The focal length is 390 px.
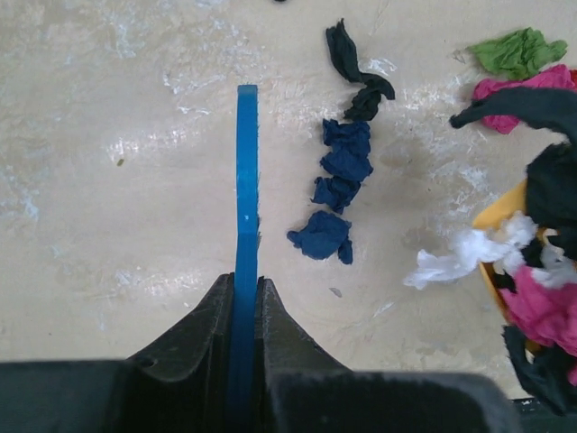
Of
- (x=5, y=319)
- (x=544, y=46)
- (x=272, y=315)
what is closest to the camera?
(x=272, y=315)

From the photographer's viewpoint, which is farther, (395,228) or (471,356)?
(471,356)

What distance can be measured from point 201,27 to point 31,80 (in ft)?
0.518

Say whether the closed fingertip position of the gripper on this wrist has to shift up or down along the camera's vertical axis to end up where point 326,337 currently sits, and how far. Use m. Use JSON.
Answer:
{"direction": "down", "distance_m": 0.096}

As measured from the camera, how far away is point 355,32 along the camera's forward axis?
335mm

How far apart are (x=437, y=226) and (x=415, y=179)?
0.169 ft

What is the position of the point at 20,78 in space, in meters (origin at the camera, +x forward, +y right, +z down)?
(0.326, -0.236, -0.122)

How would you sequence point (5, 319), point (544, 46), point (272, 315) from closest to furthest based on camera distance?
point (272, 315), point (544, 46), point (5, 319)

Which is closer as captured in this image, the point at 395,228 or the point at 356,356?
the point at 395,228

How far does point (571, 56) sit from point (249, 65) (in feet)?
0.919

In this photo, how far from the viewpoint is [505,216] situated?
211 millimetres

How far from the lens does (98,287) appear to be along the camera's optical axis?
1.204ft

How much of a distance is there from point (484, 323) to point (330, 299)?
158mm

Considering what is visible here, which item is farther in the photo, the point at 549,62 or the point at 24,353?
the point at 24,353

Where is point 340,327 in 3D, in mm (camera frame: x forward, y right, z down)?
(388, 51, 110)

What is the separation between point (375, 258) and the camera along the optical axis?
376mm

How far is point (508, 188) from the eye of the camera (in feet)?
1.209

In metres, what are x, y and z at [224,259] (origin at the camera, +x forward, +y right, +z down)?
(0.369, -0.061, 0.041)

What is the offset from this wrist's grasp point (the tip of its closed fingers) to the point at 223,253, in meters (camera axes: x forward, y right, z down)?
(0.220, -0.047, 0.009)

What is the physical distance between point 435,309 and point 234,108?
0.274 m

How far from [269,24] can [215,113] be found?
0.286 feet

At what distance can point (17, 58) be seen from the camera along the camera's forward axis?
0.323 meters

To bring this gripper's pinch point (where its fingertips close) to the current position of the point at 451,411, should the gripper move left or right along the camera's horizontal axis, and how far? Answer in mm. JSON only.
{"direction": "right", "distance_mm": 29}

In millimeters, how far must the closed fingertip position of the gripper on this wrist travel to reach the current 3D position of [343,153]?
216

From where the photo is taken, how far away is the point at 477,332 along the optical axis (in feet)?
1.302

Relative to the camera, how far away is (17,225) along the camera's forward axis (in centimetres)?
35.1

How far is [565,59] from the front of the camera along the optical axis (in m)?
0.349
